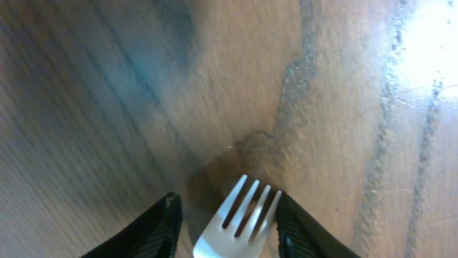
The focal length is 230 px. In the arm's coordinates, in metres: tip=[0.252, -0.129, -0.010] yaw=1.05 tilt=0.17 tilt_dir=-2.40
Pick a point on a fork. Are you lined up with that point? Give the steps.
Fork: at (218, 244)
Going straight down, the gripper lands at: (226, 213)
Error right in the image ≈ 0.000 m
Error up in the image ≈ -0.004 m
Image right, in the arm's axes = (cos(yaw), sin(yaw)) = (cos(1.05), sin(1.05)) = (0.498, 0.867)
Image up, in the arm's axes = (-sin(yaw), cos(yaw)) = (-0.867, 0.498)
Move = error right × image right + error up × image up = 0.000 × (0.498, 0.867) + (-0.004) × (-0.867, 0.498) = (0.003, -0.002) m
Goal = tip + move = (0.252, -0.129) + (0.003, -0.002) = (0.255, -0.131) m
Distance to move = √(0.003² + (-0.002)²) = 0.004 m
Lined up (within 0.02 m)? 0.004 < 0.02, so yes
